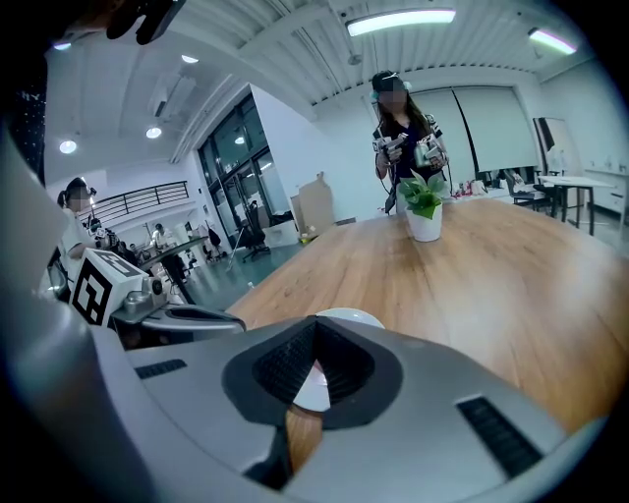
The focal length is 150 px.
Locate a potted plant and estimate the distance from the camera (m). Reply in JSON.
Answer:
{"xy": [425, 210], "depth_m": 0.318}

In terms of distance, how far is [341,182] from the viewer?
9.448 feet

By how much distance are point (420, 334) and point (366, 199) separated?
3.011 m

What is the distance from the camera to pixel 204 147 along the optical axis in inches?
167.12

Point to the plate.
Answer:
[347, 317]

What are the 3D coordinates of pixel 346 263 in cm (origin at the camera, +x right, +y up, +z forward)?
(8.7, -4.8, 42.9)

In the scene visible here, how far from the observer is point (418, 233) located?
1.271 ft

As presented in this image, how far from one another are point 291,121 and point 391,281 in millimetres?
3768

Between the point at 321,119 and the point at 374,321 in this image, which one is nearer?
the point at 374,321

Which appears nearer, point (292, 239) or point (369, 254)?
point (369, 254)

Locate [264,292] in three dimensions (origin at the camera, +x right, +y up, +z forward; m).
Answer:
(-0.156, -0.135, 0.424)

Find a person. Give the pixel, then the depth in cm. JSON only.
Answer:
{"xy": [402, 122], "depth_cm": 62.4}

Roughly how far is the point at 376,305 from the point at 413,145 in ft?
2.895

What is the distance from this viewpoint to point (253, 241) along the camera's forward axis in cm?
331.2

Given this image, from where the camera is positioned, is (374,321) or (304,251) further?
(304,251)

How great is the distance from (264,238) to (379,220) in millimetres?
3000

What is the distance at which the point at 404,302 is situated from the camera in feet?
0.727

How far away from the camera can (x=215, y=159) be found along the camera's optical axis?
4189 mm

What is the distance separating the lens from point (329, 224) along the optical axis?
3.138 metres

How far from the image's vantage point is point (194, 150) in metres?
4.123
